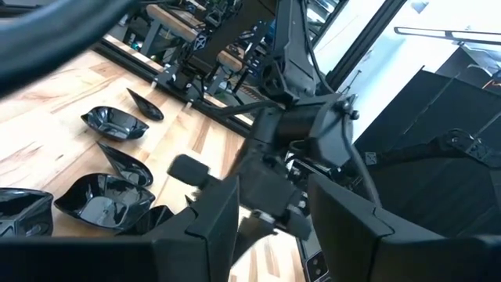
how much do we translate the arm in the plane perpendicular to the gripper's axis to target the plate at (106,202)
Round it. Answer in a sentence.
Translate 18 cm to the left and 11 cm down.
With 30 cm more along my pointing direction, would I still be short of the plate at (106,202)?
no
